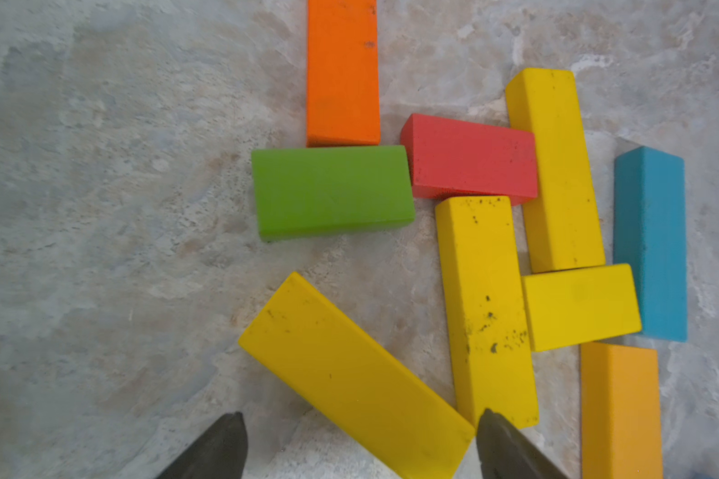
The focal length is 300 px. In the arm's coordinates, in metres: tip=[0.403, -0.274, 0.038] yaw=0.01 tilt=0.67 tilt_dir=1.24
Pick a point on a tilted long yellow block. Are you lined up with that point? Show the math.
Tilted long yellow block: at (354, 385)
Spot straight below the gripper: (357, 414)
Gap right in the picture ≈ -0.001 m
Gap up in the picture ≈ 0.008 m
Picture right, in the arm's axes = (cos(yaw), sin(yaw)) = (cos(0.01), sin(0.01)) = (1.000, 0.010)
Picture up, in the arm's axes = (-sin(yaw), cos(yaw)) = (-0.010, 1.000)
Move = gap right × picture right + gap up × picture up = -0.001 × (1.000, 0.010) + 0.008 × (-0.010, 1.000) = (-0.001, 0.008) m
Goal = tip + move = (0.403, -0.274) + (-0.001, 0.008) = (0.402, -0.266) m
Distance to move = √((-0.001)² + 0.008²) = 0.008 m
Lined up (within 0.02 m)? 0.008 < 0.02, so yes
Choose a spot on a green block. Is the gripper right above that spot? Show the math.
Green block: at (333, 191)
Spot straight below the gripper: (357, 414)
Gap right in the picture ≈ -0.009 m
Gap up in the picture ≈ 0.072 m
Picture right, in the arm's axes = (cos(yaw), sin(yaw)) = (cos(0.01), sin(0.01)) = (1.000, 0.010)
Picture up, in the arm's axes = (-sin(yaw), cos(yaw)) = (-0.010, 1.000)
Move = gap right × picture right + gap up × picture up = -0.009 × (1.000, 0.010) + 0.072 × (-0.010, 1.000) = (-0.010, 0.072) m
Goal = tip + move = (0.403, -0.274) + (-0.010, 0.072) = (0.393, -0.202) m
Distance to move = √((-0.010)² + 0.072²) = 0.073 m
Lined up (within 0.02 m)? 0.073 ≥ 0.02, so no
